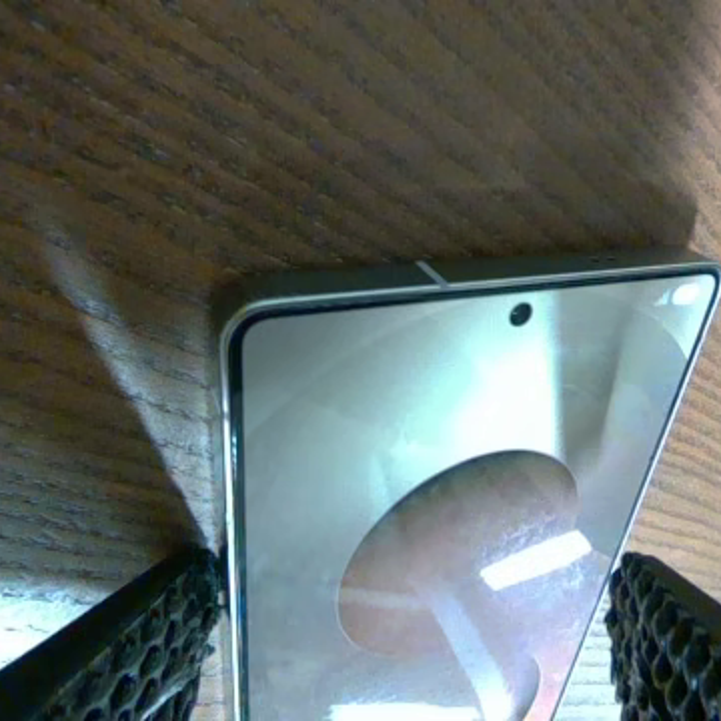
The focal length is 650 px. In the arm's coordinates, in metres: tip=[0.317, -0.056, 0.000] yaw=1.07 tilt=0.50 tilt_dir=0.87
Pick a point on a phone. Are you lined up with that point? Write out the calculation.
Phone: pixel (453, 391)
Going straight down, the gripper lands at: (379, 550)
Error right in the picture ≈ 0.011 m
Error up in the picture ≈ 0.028 m
Picture right, in the arm's axes = (cos(yaw), sin(yaw)) = (cos(1.07), sin(1.07)) = (0.480, 0.877)
Picture up, in the arm's axes = (-sin(yaw), cos(yaw)) = (-0.877, 0.480)
Move = error right · picture right + error up · picture up = 0.011 · (0.480, 0.877) + 0.028 · (-0.877, 0.480) = (-0.019, 0.023) m
New position = tip + move = (0.317, -0.056) + (-0.019, 0.023) = (0.298, -0.033) m
Length of the move = √((-0.019)² + 0.023²) = 0.030 m
Lined up (within 0.02 m)? 0.030 ≥ 0.02, so no
